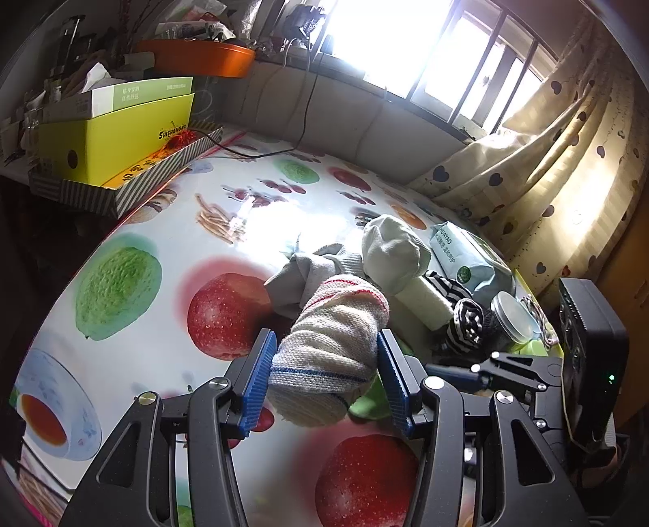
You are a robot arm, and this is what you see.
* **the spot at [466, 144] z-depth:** 0.57 m
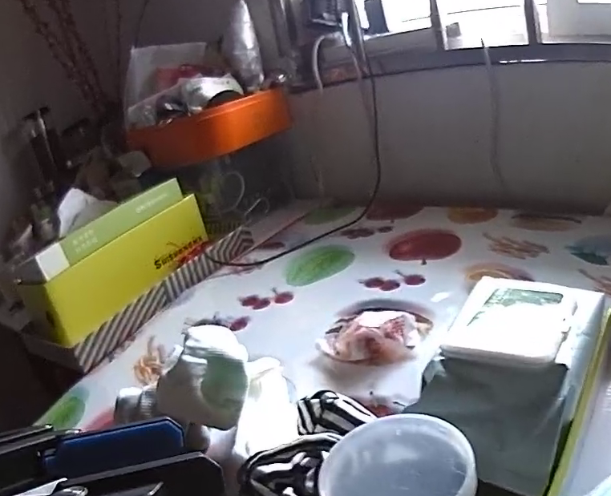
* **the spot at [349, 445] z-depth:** 0.22 m
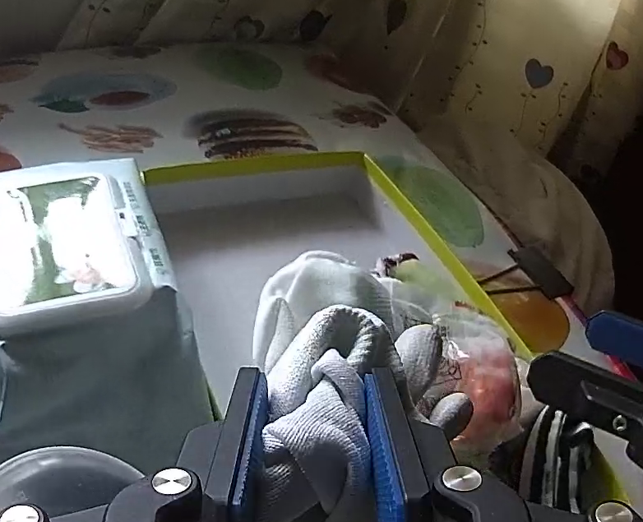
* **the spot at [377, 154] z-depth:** 0.41 m
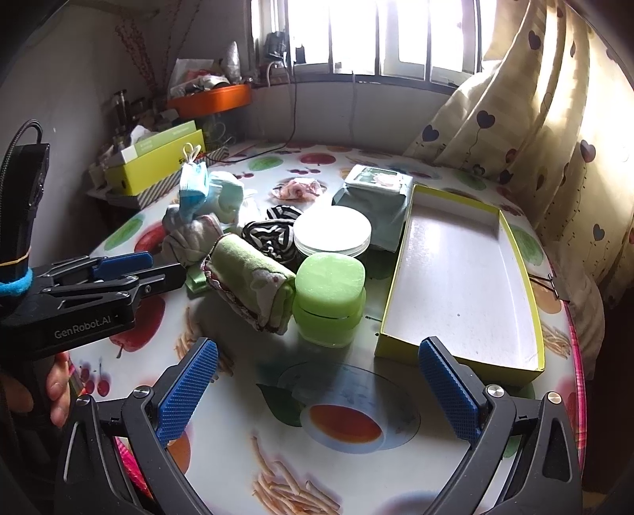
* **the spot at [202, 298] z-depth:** 0.23 m
